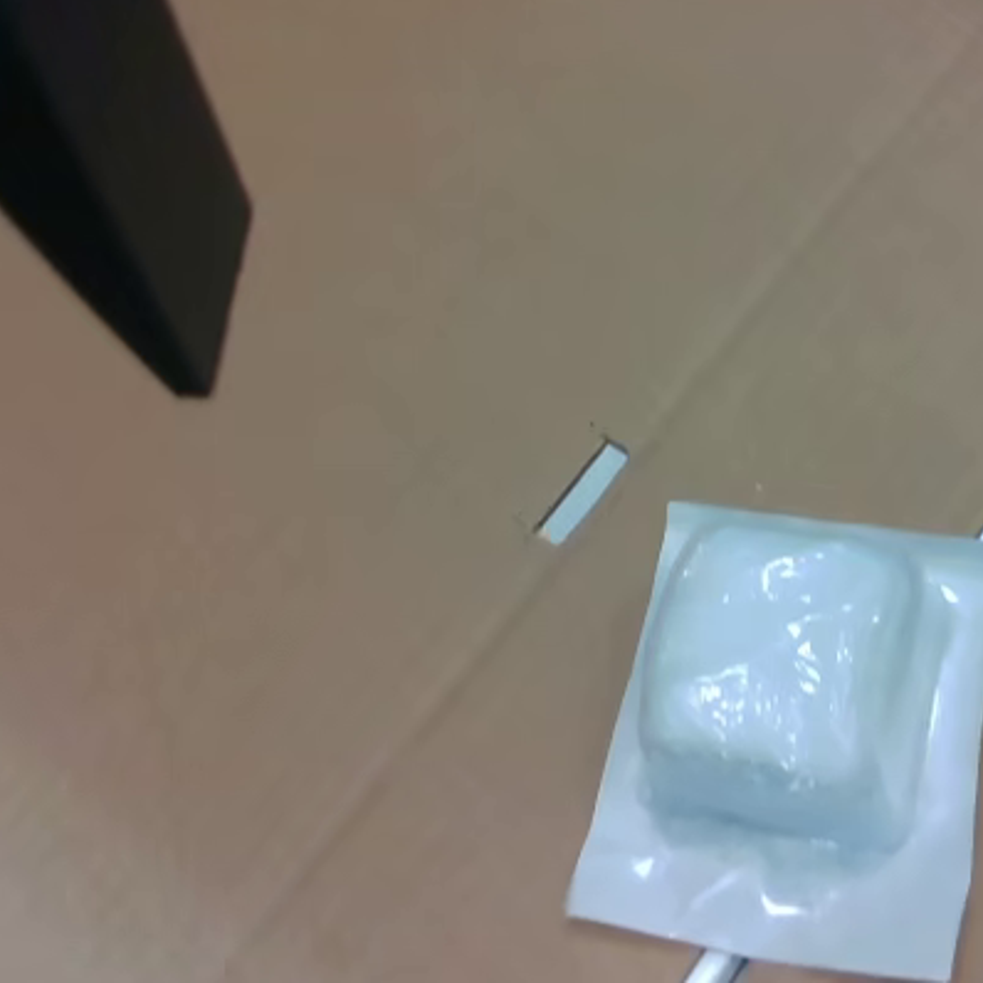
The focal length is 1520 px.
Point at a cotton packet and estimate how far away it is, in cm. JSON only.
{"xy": [789, 791], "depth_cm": 27.6}
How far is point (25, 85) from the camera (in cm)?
8.6
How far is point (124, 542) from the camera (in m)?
0.357
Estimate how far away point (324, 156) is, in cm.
41.6
